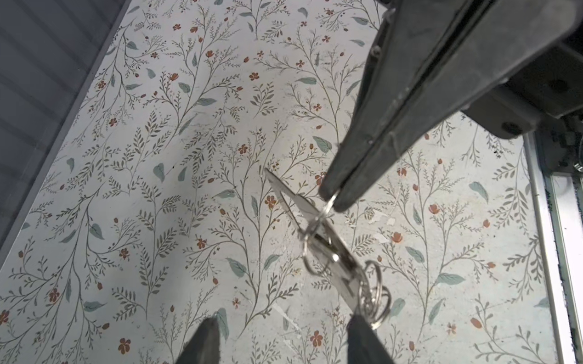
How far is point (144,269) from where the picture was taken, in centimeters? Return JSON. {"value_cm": 42.0}
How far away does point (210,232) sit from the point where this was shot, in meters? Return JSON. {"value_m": 0.423}
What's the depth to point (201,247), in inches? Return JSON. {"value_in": 16.4}
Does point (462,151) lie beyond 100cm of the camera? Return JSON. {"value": false}
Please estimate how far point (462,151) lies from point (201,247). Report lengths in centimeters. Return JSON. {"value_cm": 36.2}
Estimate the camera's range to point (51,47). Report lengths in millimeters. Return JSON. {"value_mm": 517}
